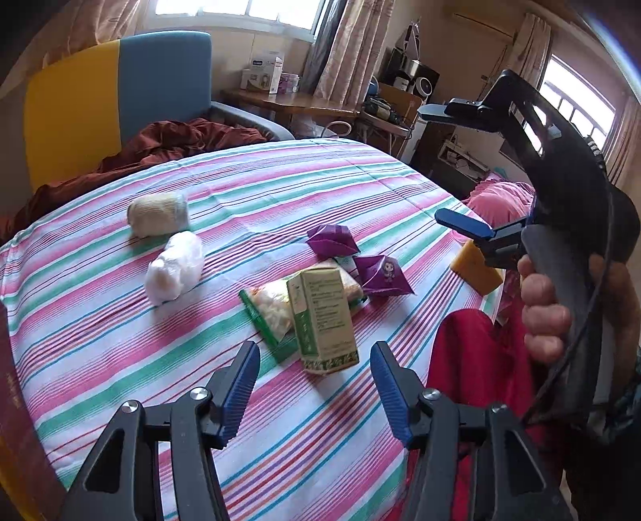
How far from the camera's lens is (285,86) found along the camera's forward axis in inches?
39.93

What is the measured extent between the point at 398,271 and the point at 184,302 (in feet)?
0.65

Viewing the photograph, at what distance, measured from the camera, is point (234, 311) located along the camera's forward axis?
0.643 feet

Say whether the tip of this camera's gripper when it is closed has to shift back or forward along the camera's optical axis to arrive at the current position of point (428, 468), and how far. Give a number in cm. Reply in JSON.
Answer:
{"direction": "back", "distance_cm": 8.7}

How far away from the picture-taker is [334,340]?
0.16 m

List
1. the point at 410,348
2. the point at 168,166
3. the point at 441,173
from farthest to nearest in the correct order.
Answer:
the point at 441,173 > the point at 168,166 > the point at 410,348

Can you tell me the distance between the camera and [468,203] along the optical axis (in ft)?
2.48

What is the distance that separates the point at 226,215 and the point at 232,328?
15.4cm

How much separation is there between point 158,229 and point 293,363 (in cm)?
18.9

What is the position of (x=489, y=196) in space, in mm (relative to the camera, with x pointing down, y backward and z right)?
(-311, -718, 659)

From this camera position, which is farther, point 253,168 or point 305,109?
point 305,109

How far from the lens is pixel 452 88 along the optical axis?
1.65 meters

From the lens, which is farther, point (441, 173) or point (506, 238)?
point (441, 173)

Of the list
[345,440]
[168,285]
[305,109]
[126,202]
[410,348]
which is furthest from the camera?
[305,109]

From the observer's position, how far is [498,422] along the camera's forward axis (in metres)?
0.05

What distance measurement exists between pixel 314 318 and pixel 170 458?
0.455 feet

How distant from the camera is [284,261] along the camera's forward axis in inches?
9.77

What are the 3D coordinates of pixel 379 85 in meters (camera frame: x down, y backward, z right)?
(-1.692, -1.595, 0.561)

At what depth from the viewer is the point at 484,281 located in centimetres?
28.6

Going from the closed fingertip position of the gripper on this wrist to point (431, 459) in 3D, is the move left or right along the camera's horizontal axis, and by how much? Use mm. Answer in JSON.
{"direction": "right", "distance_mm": 31}

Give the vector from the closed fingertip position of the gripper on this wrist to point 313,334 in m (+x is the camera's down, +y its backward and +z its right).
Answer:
(0.001, -0.025, -0.001)

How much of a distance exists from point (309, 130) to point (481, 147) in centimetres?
217.6

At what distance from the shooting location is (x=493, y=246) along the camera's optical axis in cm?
17.0

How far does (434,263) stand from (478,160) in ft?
8.61

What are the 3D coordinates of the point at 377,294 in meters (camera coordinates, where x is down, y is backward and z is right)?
(0.014, -0.222, 0.058)

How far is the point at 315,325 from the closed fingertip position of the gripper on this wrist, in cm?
2.5

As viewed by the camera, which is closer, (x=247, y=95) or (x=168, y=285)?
(x=168, y=285)
